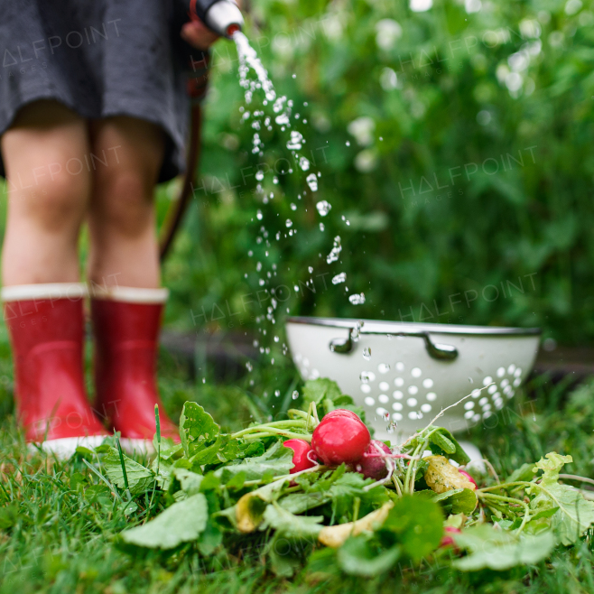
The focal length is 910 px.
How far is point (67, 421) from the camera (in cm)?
92.7
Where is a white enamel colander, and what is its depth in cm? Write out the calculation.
Pixel: (416, 367)
Edge pixels: (289, 351), (524, 376)
Size in the image = sqrt((524 - 289)^2 + (376 - 351)^2) = 236 px
Physical size ≈ 22.8 cm
Depth = focal length * physical size / size in the image = 910 * 22.8 / 236 = 87.9 cm
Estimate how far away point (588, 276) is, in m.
1.417
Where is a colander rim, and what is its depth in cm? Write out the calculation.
Pixel: (412, 326)
Edge pixels: (286, 321), (541, 333)
Size in the image = sqrt((541 - 286)^2 + (333 - 321)^2) = 255 px
Physical size ≈ 24.4 cm
Depth = focal length * physical size / size in the image = 910 * 24.4 / 255 = 87.1 cm
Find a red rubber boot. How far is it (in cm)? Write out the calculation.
Pixel: (51, 366)
Edge pixels: (37, 284), (65, 458)
Size in the image = sqrt((65 - 37)^2 + (458 - 284)^2) = 176 px
Physical size ≈ 18.4 cm
Depth = focal length * physical size / size in the image = 910 * 18.4 / 176 = 95.1 cm
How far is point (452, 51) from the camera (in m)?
1.271
